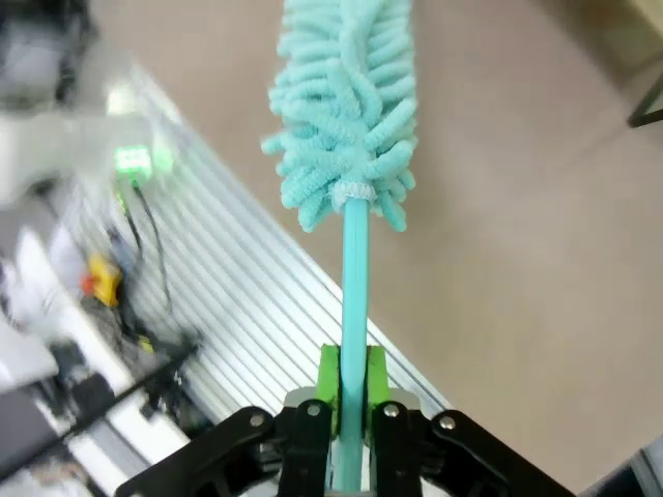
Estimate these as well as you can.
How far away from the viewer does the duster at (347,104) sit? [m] Approximately 0.148 meters.
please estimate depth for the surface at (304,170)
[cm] Approximately 15.9 centimeters.
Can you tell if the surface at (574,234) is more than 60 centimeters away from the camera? Nope.
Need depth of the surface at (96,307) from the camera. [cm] Approximately 81.0 centimeters.
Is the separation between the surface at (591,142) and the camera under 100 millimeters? Nope.
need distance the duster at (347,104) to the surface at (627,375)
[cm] Approximately 45.0 centimeters.
